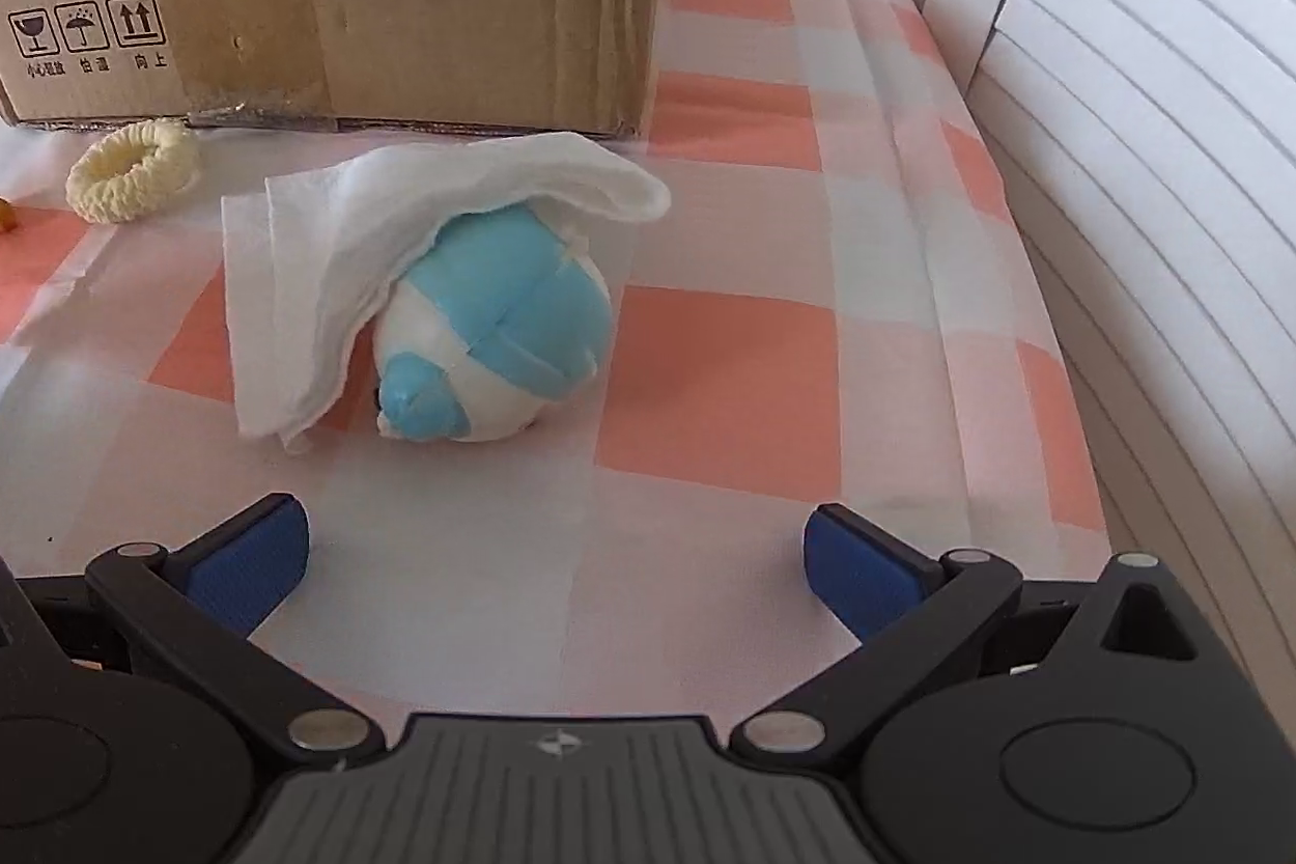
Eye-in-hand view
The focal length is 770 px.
Would the white cloth near x=351, y=255 mostly fit inside a crop of the image's right half? Format: JSON

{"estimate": "no"}

With pixel rows counted downward from the top edge, which has the larger row number, the blue-and-white soft toy near x=495, y=325 or the cream scrunchie near x=127, y=175? Format: JSON

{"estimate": "the blue-and-white soft toy"}

To tow the white cloth near x=351, y=255 toward the nearer side edge of the picture, do you pull it left? Format: JSON

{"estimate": "yes"}

If a person has spotted the cream scrunchie near x=127, y=175, is looking leftward in the picture the right advice for finding the blue-and-white soft toy near x=495, y=325? Format: JSON

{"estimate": "no"}

Does a leftward nudge carry the cream scrunchie near x=127, y=175 away from the centre or toward the centre of the image? Format: JSON

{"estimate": "away from the centre"}

Would a student be correct in claiming the camera is closer to the blue-and-white soft toy near x=495, y=325 than to the cream scrunchie near x=127, y=175? Format: JSON

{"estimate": "yes"}

